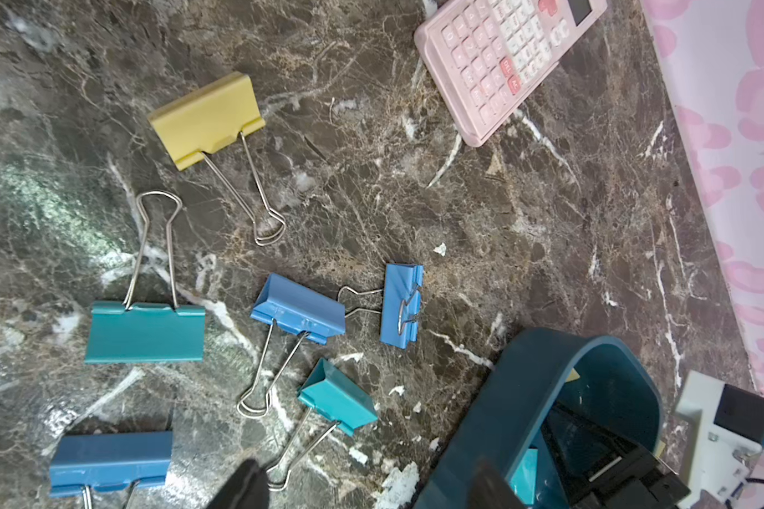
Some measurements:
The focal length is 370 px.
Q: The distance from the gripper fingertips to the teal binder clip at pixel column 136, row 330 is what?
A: approximately 14.4 centimeters
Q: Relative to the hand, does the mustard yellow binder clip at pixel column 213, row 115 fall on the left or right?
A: left
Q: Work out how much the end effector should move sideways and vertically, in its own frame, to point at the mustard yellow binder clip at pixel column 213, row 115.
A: left: 7.5 centimeters; up: 6.8 centimeters
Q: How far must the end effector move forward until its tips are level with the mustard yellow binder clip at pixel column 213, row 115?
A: approximately 13.4 centimeters
